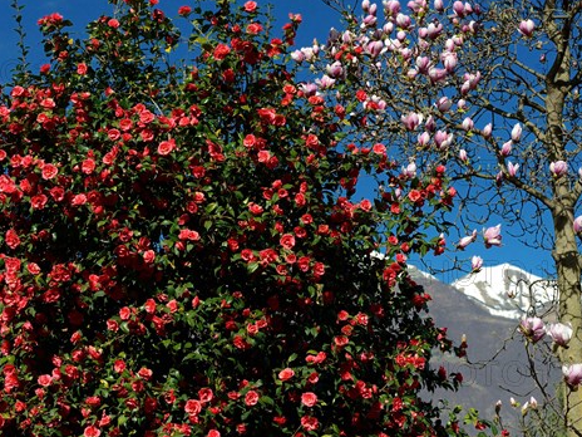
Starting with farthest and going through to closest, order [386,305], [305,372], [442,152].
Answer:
[442,152] > [386,305] > [305,372]

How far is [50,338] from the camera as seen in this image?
666 centimetres

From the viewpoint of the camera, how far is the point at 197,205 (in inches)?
254

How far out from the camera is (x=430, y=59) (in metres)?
9.69

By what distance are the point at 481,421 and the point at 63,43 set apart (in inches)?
230

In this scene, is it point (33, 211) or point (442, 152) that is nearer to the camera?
point (33, 211)

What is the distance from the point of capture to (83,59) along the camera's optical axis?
8012mm

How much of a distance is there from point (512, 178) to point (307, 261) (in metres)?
3.88

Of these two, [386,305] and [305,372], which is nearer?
[305,372]

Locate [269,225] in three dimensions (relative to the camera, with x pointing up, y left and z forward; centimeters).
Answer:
(-6, 19, 643)

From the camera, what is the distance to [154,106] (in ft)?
25.4

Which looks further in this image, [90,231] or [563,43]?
[563,43]

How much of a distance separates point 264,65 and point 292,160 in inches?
48.5

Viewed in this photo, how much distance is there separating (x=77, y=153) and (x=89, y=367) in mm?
1925

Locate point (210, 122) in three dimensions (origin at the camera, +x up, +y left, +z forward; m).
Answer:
(0.92, 0.77, 7.18)

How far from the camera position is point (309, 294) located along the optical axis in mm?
6485

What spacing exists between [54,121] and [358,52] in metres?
3.81

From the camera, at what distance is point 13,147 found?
733 centimetres

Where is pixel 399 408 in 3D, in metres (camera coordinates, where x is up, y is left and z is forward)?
(-1.67, -0.95, 6.69)

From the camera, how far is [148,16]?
8.04 metres

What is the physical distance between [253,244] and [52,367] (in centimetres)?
217

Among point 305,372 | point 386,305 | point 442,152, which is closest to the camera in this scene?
point 305,372

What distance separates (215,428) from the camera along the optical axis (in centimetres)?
604
